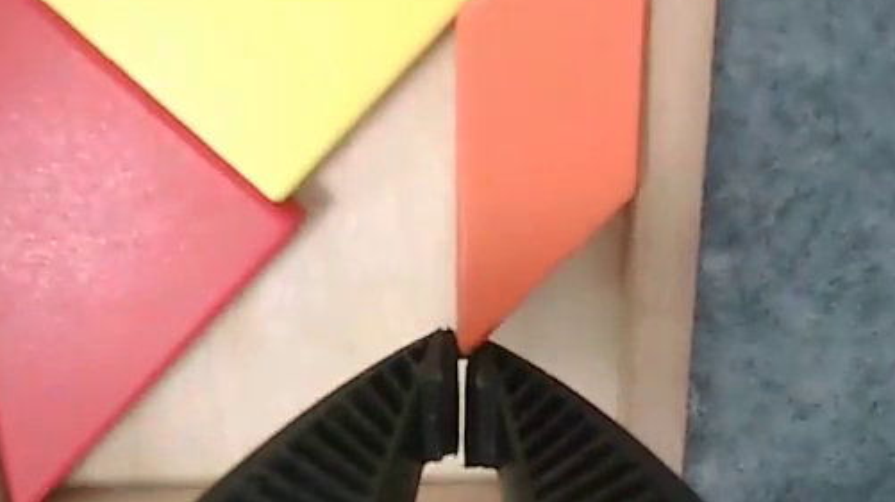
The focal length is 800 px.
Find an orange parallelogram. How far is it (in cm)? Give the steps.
Pixel: (545, 70)
Edge pixels: (455, 84), (645, 91)
Size in pixels = √((645 - 455)² + (91 - 84)²) = 190 px
Actual size ≈ 2.7 cm
Distance = focal length × actual size / size in pixels = 800 × 2.7 / 190 = 11.4 cm
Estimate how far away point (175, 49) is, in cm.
11.0
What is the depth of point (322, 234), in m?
0.12
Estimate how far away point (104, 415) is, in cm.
12.6
